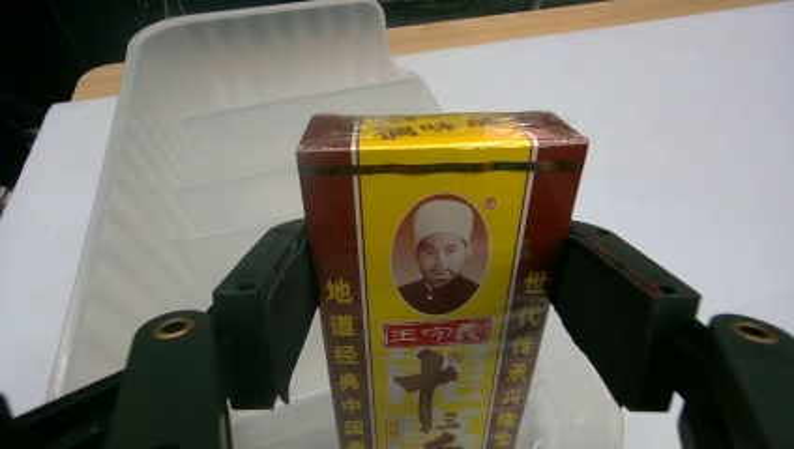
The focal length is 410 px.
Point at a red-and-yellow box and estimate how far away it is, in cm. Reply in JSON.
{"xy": [439, 191], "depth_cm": 8.0}
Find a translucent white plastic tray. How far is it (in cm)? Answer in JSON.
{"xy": [233, 73], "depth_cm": 22.4}
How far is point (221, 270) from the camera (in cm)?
16.6
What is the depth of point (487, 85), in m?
0.327
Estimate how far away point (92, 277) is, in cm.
11.0
